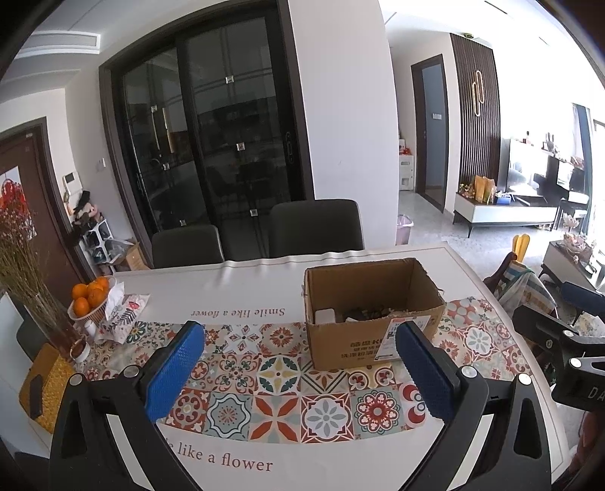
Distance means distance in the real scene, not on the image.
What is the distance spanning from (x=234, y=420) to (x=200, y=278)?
518 mm

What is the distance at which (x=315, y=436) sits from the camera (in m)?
0.31

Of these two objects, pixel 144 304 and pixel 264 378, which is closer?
pixel 264 378

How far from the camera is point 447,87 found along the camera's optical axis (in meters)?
1.71

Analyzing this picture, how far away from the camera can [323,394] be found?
14.81 inches

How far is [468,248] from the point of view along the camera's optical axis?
1.90m

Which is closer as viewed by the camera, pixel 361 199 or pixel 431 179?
pixel 361 199

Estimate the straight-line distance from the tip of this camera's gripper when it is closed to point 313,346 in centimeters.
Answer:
26.6

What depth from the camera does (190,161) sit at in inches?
59.07

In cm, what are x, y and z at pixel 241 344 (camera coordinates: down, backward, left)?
(20.3, -50.0, 13.7)

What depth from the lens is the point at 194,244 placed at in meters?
0.86

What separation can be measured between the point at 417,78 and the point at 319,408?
13.011ft

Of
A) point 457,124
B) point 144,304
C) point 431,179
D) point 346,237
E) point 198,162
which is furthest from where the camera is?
point 431,179

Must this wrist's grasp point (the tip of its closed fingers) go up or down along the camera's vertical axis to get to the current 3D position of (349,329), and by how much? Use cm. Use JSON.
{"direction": "down", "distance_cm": 7.7}

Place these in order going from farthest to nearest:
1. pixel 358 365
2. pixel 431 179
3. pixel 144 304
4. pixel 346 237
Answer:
pixel 431 179
pixel 346 237
pixel 144 304
pixel 358 365

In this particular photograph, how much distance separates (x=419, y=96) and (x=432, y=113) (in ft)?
1.13

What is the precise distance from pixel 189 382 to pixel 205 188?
1479 mm

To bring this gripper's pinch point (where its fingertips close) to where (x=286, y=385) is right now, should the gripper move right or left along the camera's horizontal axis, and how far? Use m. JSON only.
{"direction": "left", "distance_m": 0.026}

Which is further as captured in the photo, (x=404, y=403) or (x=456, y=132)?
(x=456, y=132)

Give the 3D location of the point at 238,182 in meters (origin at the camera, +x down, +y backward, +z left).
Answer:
(-0.540, -1.582, 0.449)

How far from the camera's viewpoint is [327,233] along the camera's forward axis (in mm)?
924

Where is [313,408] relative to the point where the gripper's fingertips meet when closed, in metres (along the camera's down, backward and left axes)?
(0.237, -0.224, -0.025)

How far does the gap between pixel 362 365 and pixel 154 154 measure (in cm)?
196.5

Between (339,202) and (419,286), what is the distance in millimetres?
559

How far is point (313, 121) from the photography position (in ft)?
4.12

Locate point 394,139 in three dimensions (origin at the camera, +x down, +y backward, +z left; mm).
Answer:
(-772, -1296, -616)

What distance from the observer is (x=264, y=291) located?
0.66 metres
